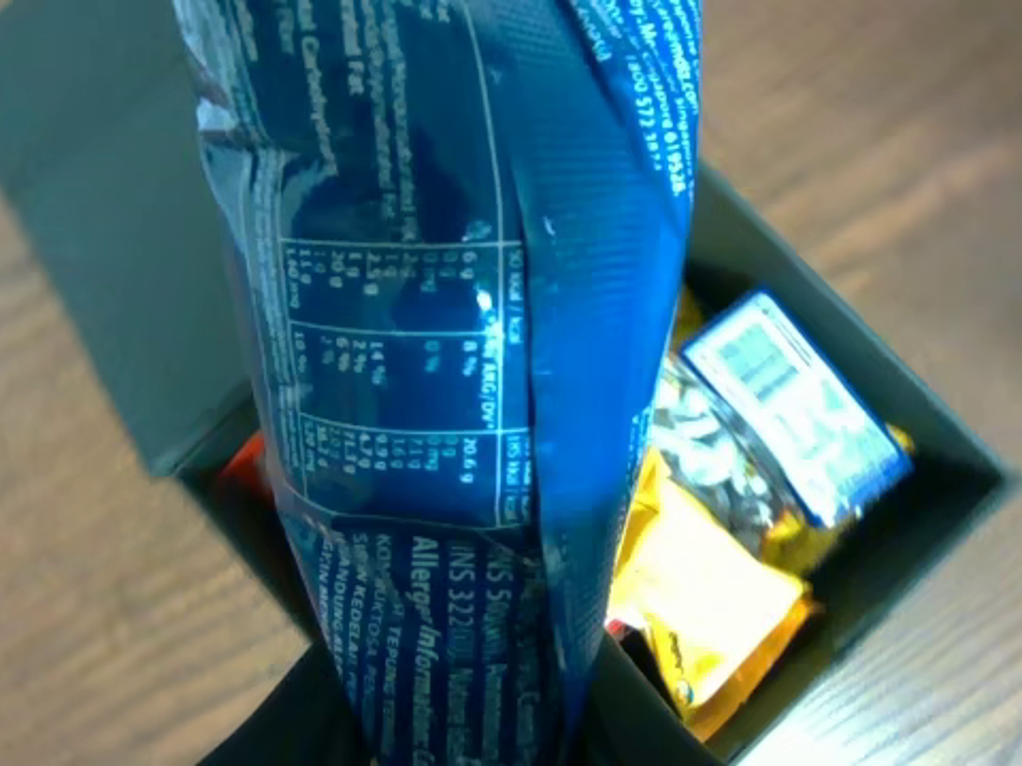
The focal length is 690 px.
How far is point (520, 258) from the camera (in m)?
0.053
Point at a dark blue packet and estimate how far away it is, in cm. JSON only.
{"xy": [448, 139], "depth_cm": 5.1}
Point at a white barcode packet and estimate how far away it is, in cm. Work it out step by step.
Pixel: (842, 458)
Edges: (723, 313), (869, 501)
Size in the image = sqrt((869 - 723)^2 + (501 - 313)^2) = 238 px
Real size: about 7.5 cm
Depth = focal length * real size / size in the image = 690 * 7.5 / 238 = 21.7 cm
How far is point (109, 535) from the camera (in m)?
0.287
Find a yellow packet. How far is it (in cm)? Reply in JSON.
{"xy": [718, 609], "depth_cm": 20.7}
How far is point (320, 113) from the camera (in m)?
0.052
